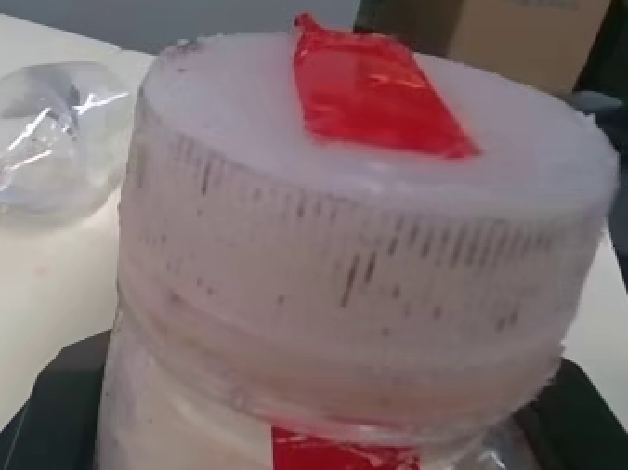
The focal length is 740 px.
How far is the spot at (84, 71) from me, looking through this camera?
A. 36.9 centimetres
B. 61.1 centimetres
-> A.
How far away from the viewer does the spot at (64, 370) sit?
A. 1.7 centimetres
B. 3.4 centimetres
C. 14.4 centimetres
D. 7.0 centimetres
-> D.
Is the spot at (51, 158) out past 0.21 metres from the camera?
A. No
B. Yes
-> B.
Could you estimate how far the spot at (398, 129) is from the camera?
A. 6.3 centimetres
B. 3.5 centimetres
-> A.
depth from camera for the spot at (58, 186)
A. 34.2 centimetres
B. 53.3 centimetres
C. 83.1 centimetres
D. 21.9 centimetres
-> A.
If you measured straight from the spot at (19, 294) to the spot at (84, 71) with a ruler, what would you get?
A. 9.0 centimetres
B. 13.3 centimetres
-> B.
